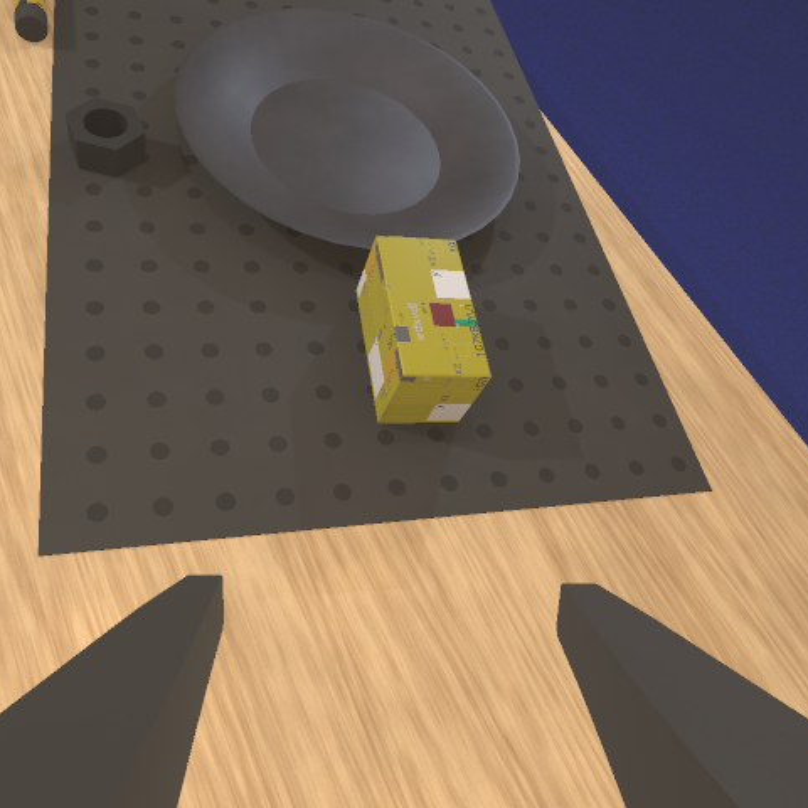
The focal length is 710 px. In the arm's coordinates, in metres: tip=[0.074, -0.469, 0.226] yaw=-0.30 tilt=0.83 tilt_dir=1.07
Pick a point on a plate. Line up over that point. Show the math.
Plate: pixel (345, 127)
Going straight down, the gripper lands at: (276, 713)
Gap right in the picture ≈ 0.021 m
Gap up in the picture ≈ 0.361 m
Picture right, in the arm's axes = (cos(yaw), sin(yaw)) = (cos(-0.30), sin(-0.30)) = (0.955, -0.296)
Picture up, in the arm's axes = (-sin(yaw), cos(yaw)) = (0.296, 0.955)
Move = gap right × picture right + gap up × picture up = 0.021 × (0.955, -0.296) + 0.361 × (0.296, 0.955) = (0.127, 0.339) m
Goal = tip + move = (0.074, -0.469) + (0.127, 0.339) = (0.201, -0.130) m
Distance to move = √(0.127² + 0.339²) = 0.362 m
Lined up already (within 0.02 m)? 0.362 ≥ 0.02, so no
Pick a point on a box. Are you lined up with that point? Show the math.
Box: pixel (419, 330)
Going straight down, the gripper lands at: (276, 713)
Gap right in the picture ≈ 0.051 m
Gap up in the picture ≈ 0.167 m
Picture right, in the arm's axes = (cos(yaw), sin(yaw)) = (cos(-0.30), sin(-0.30)) = (0.955, -0.296)
Picture up, in the arm's axes = (-sin(yaw), cos(yaw)) = (0.296, 0.955)
Move = gap right × picture right + gap up × picture up = 0.051 × (0.955, -0.296) + 0.167 × (0.296, 0.955) = (0.098, 0.144) m
Goal = tip + move = (0.074, -0.469) + (0.098, 0.144) = (0.172, -0.325) m
Distance to move = √(0.098² + 0.144²) = 0.174 m
Lined up (within 0.02 m)? 0.174 ≥ 0.02, so no
